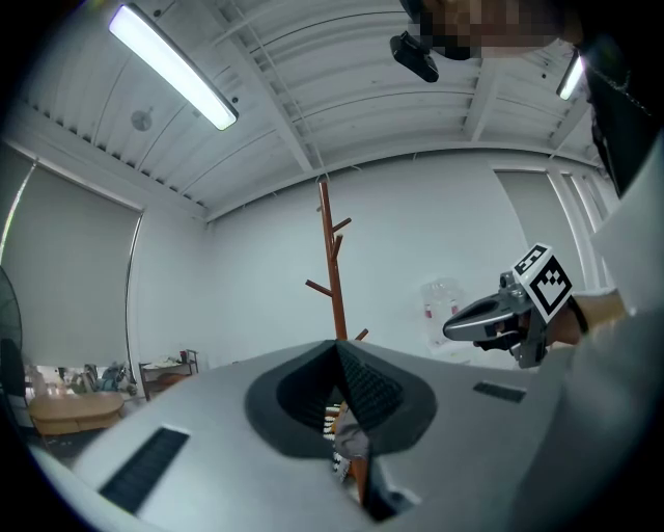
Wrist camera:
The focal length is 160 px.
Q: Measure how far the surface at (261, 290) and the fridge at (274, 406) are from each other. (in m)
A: This photo doesn't show any fridge.
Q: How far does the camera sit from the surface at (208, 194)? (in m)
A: Maybe 1.82 m.
